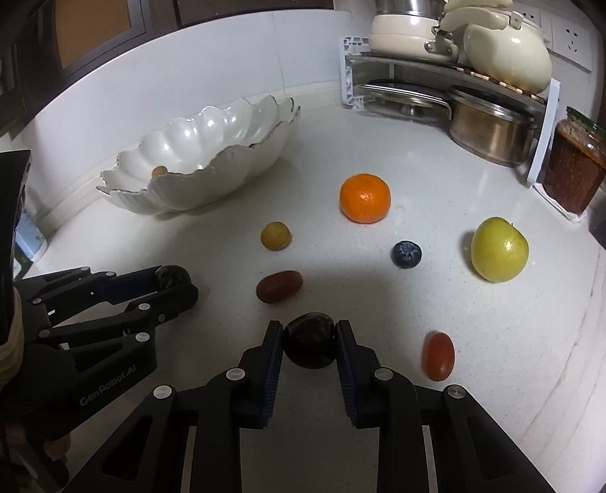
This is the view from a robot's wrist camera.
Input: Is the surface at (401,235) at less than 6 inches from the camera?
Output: No.
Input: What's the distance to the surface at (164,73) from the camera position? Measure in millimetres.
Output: 309 millimetres.
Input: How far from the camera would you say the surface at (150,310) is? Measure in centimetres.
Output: 10.9 centimetres.
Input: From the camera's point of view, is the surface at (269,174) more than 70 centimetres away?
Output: No.
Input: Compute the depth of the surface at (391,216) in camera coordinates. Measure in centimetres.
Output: 21.1 centimetres.
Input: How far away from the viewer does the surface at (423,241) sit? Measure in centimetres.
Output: 18.6 centimetres.
